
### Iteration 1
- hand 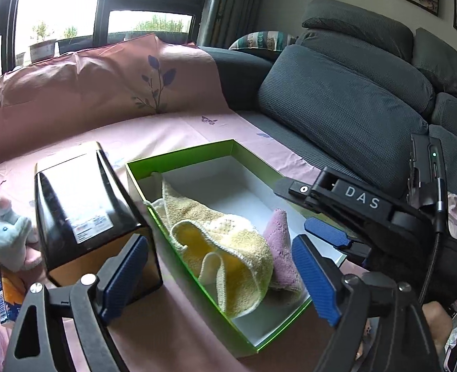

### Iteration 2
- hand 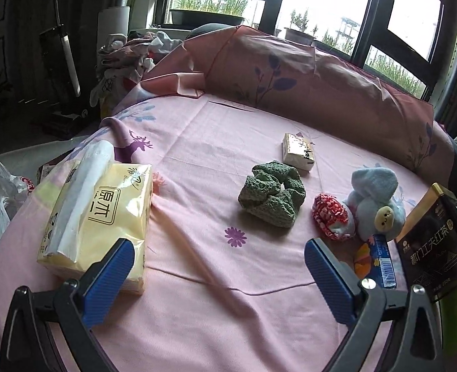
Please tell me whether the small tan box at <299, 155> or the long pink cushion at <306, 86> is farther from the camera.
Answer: The long pink cushion.
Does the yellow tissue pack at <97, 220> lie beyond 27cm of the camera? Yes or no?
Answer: No.
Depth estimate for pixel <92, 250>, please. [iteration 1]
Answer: Approximately 11.1cm.
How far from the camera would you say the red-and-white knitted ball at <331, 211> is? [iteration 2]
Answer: Approximately 24.0cm.
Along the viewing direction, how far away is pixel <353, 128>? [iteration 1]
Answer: Approximately 56.6cm.
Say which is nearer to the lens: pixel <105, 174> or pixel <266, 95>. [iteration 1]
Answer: Pixel <105, 174>.
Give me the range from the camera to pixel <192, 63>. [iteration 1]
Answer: Approximately 58.3cm.
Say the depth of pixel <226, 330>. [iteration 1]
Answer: Approximately 14.5cm.
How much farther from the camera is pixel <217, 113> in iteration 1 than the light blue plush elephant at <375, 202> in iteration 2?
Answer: 44.9cm.
